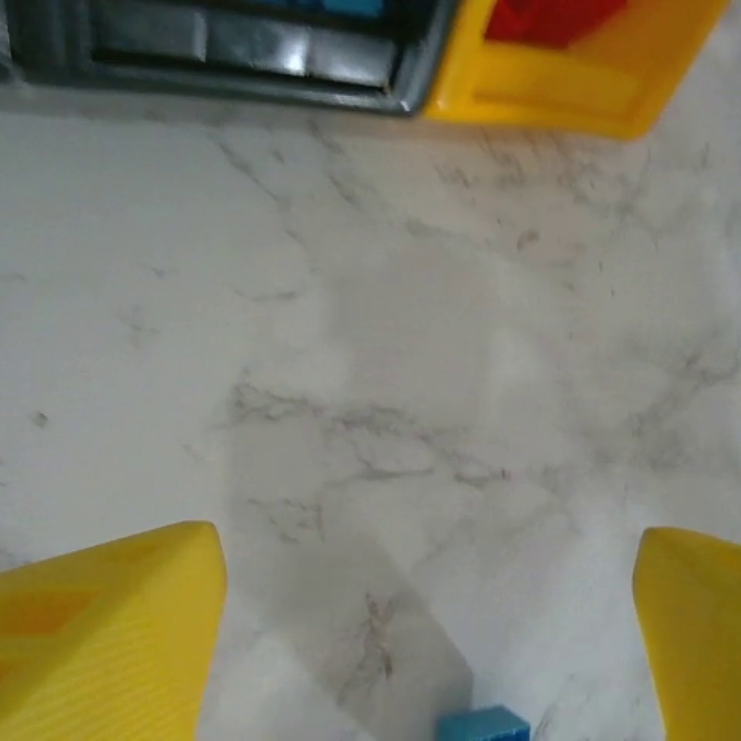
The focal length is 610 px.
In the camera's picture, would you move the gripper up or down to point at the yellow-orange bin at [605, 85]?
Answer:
Shift up, then it points at the yellow-orange bin.
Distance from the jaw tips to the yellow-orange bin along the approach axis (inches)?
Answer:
Close to 8.0 inches.
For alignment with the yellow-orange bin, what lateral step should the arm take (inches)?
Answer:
2.7 inches right, more or less.
